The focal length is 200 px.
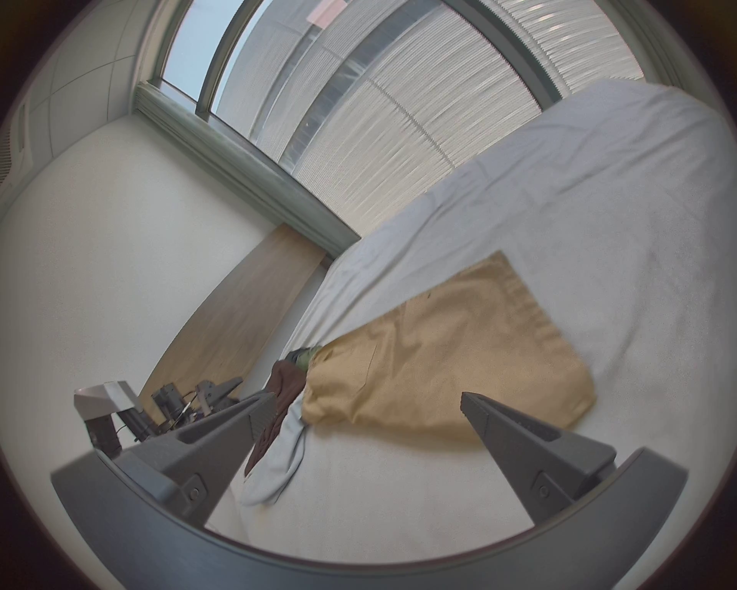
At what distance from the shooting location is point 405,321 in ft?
1.036

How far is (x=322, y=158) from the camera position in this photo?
1050mm

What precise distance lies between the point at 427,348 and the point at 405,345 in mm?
45

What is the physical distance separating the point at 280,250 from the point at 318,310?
56.4cm

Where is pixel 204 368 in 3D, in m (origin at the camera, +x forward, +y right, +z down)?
(0.721, -0.753, 0.335)

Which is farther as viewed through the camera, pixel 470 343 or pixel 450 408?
pixel 470 343

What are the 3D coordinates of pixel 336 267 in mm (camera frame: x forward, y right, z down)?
(1233, -198, -171)

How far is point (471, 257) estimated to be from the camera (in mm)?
342

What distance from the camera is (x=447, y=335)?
0.249 m

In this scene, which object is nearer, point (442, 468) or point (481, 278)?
point (442, 468)

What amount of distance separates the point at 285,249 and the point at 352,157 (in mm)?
710

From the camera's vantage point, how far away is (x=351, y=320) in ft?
1.885

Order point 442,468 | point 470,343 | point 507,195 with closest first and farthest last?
1. point 442,468
2. point 470,343
3. point 507,195

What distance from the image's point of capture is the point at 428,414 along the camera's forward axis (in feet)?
0.617

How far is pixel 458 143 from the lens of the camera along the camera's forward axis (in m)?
0.787

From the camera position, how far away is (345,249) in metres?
1.366

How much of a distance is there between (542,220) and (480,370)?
27.1 cm

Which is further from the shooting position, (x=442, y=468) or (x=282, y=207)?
(x=282, y=207)

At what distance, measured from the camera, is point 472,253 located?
0.347 metres

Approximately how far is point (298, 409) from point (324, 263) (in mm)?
1167

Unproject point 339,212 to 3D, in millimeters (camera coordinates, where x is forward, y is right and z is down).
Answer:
(1291, -194, -560)

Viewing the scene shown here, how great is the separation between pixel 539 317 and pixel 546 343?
0.119 ft

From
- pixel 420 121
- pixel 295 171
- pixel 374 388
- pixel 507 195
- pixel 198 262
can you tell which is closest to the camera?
pixel 374 388
